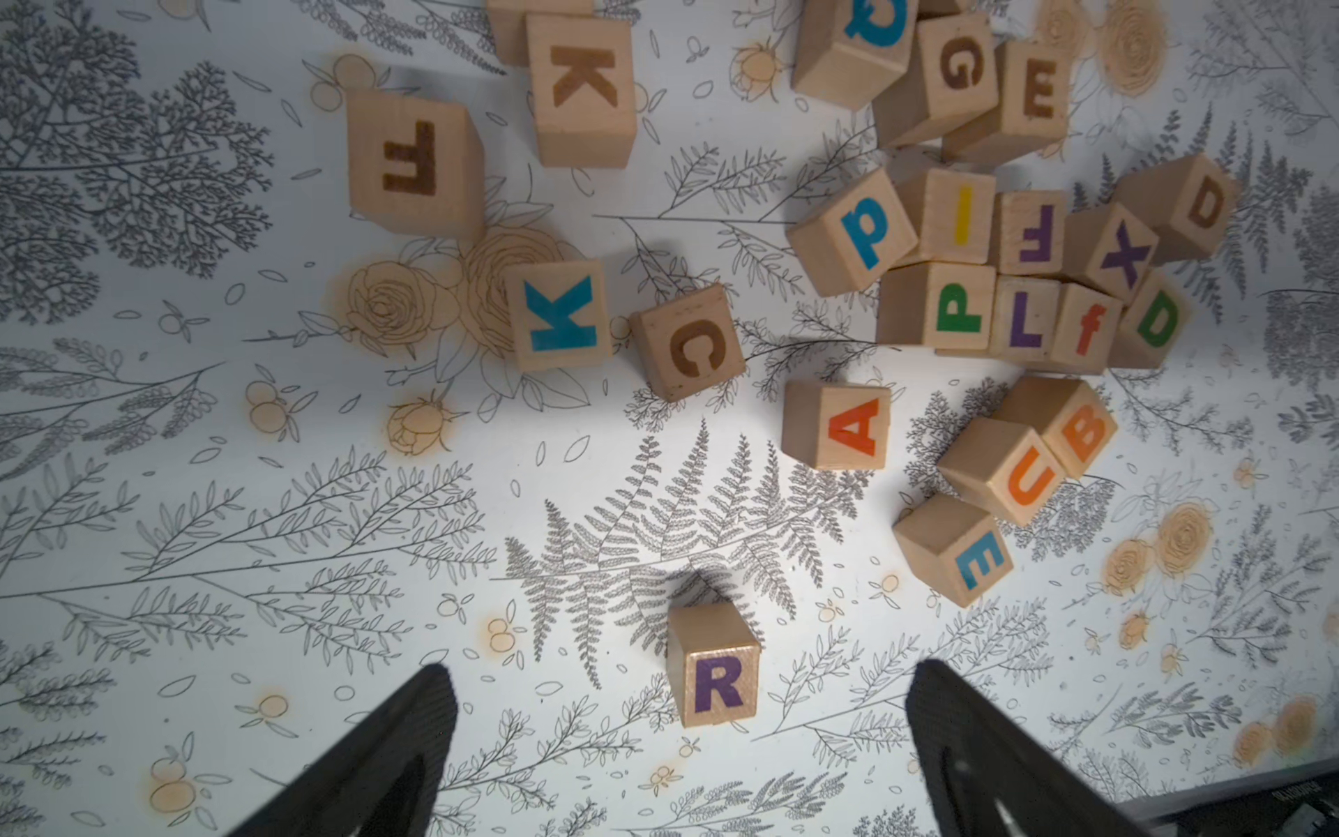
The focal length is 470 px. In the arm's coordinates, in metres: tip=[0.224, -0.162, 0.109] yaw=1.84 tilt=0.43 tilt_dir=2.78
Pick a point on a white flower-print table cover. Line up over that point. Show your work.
White flower-print table cover: pixel (304, 503)
Where the gripper would land: (614, 519)
Error right in the picture: about -0.106 m
Error up in the picture: about 0.014 m
Picture right, in the arm's axes = (cos(yaw), sin(yaw)) = (cos(1.84), sin(1.84)) = (-0.266, 0.964)
Picture up, in the arm's axes = (-sin(yaw), cos(yaw)) = (-0.964, -0.266)
Move = error right * picture right + error up * picture up = -0.106 * (-0.266, 0.964) + 0.014 * (-0.964, -0.266) = (0.015, -0.106) m
Target = tip + move = (0.224, -0.162) + (0.015, -0.106) = (0.239, -0.268) m
Distance to move = sqrt(0.015^2 + (-0.106)^2) = 0.107 m
Lined up to begin with (within 0.02 m)? 0.107 >= 0.02, so no
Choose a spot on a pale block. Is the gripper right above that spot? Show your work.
Pale block: pixel (579, 47)
Where the gripper would land: (614, 519)
Error right in the picture: about -0.011 m
Error up in the picture: about 0.143 m
Picture right, in the arm's axes = (cos(yaw), sin(yaw)) = (cos(1.84), sin(1.84)) = (-0.266, 0.964)
Picture up, in the arm's axes = (-sin(yaw), cos(yaw)) = (-0.964, -0.266)
Move = error right * picture right + error up * picture up = -0.011 * (-0.266, 0.964) + 0.143 * (-0.964, -0.266) = (-0.135, -0.049) m
Target = tip + move = (0.224, -0.162) + (-0.135, -0.049) = (0.089, -0.211) m
Distance to move = sqrt((-0.135)^2 + (-0.049)^2) = 0.144 m
Lined up (within 0.02 m)? 0.144 >= 0.02, so no
